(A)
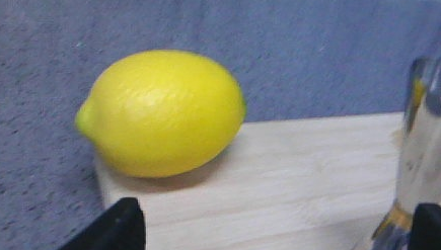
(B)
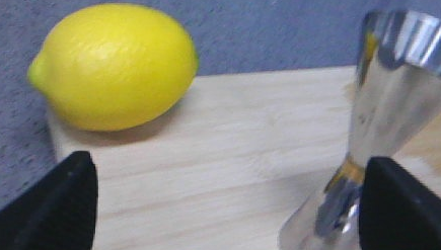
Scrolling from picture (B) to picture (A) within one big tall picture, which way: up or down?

up

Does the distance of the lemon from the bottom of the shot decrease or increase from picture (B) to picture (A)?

decrease

